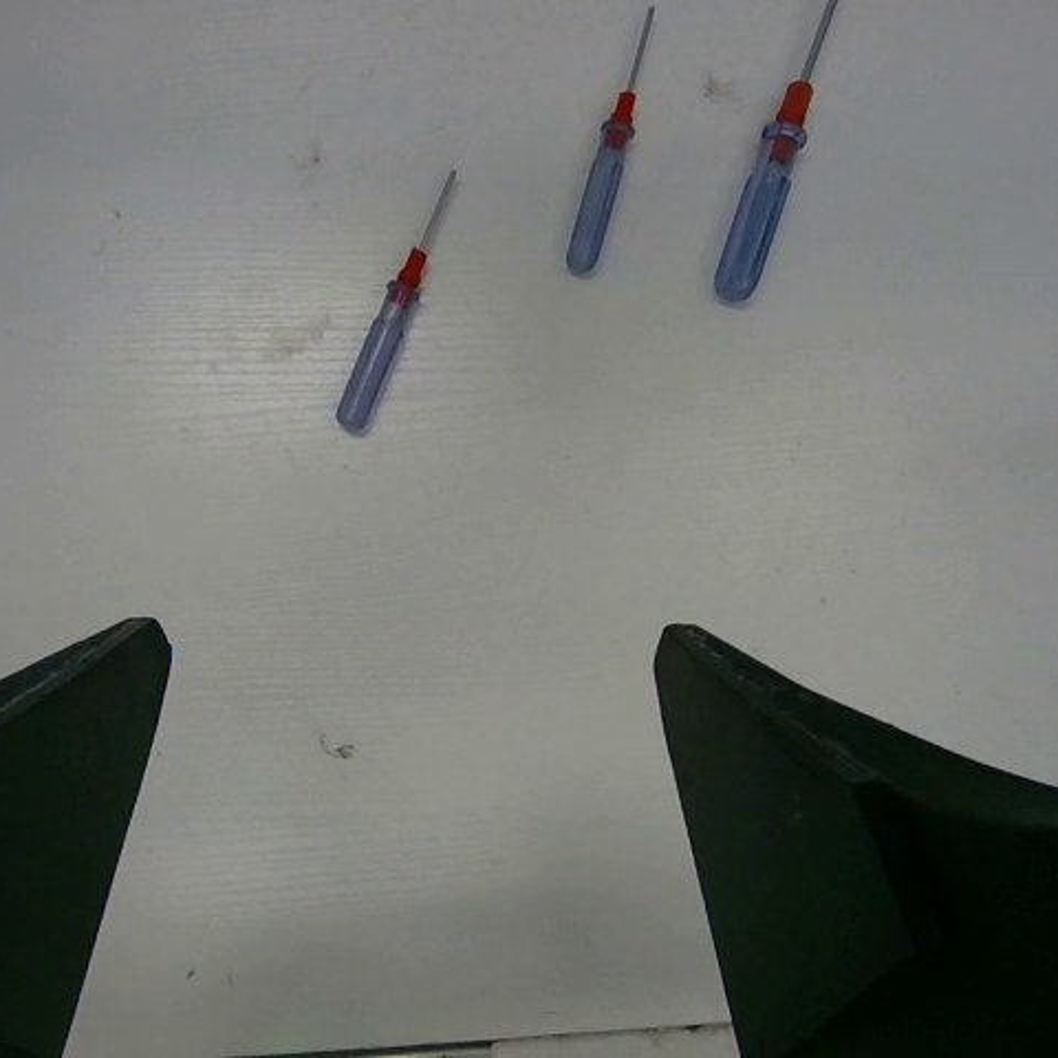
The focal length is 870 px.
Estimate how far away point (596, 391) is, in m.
0.399
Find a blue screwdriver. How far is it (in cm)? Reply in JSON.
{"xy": [770, 181], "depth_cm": 38.9}
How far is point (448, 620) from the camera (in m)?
0.394
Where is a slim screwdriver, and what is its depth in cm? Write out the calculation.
Position in the image: (402, 292)
Endpoints: (348, 428), (452, 170)
Size in pixels = √((452 - 348)² + (428 - 170)²) = 278 px
Actual size ≈ 13.0 cm
Distance = focal length · actual size / size in pixels = 870 · 13.0 / 278 = 40.7 cm
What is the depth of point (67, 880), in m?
0.111
